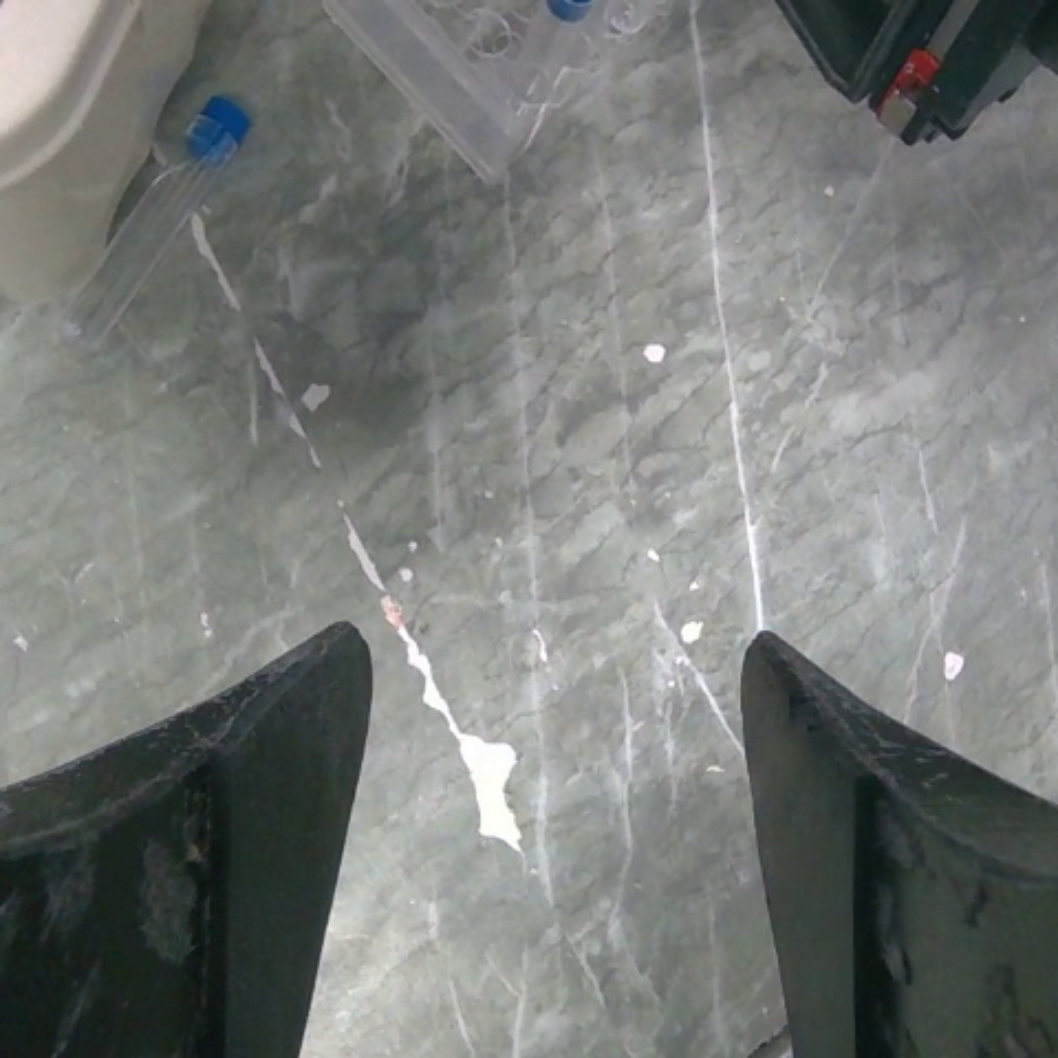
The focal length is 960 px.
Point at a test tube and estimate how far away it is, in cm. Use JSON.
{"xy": [214, 133], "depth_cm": 27.2}
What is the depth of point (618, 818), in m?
0.306
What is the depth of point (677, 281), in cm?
32.8
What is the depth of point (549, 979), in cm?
29.5
